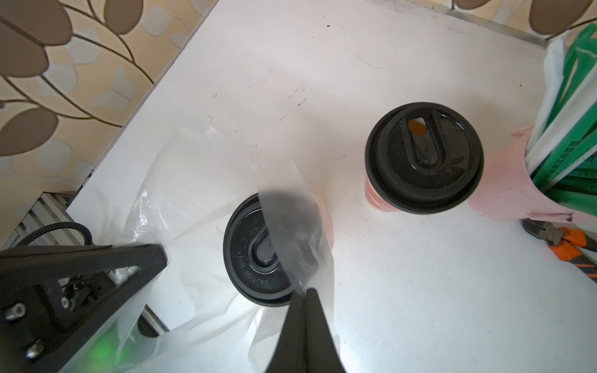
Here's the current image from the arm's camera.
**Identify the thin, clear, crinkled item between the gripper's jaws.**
It looks like a clear plastic bag.

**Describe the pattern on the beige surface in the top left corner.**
It has brown and pale leaf shapes on thin, dark, curving stems.

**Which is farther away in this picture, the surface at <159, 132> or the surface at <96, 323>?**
surface at <159, 132>

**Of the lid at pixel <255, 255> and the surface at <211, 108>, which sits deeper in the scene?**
surface at <211, 108>

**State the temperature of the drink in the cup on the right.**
I can't tell the drink's temperature from this photo.

